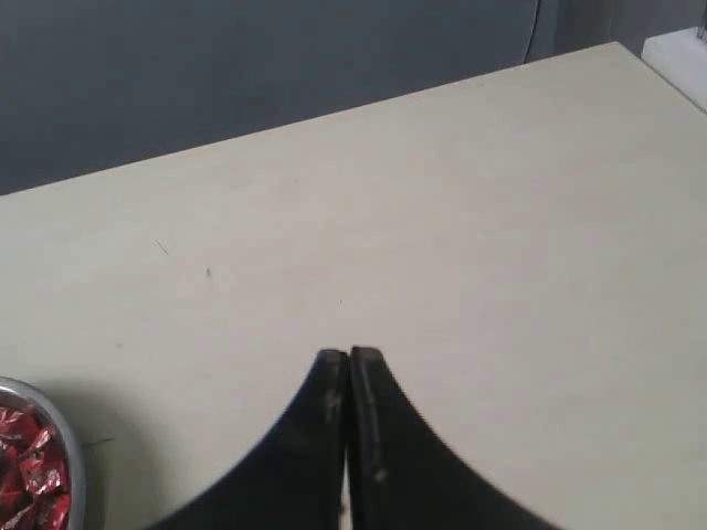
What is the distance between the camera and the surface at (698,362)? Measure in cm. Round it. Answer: 33 cm
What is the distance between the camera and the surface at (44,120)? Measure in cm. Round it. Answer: 78 cm
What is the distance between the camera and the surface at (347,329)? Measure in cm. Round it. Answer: 38 cm
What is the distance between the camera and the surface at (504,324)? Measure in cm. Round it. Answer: 37 cm
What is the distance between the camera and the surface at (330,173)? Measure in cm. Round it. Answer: 49 cm
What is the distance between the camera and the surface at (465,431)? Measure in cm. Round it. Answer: 32 cm
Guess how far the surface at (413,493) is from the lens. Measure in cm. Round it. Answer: 7 cm
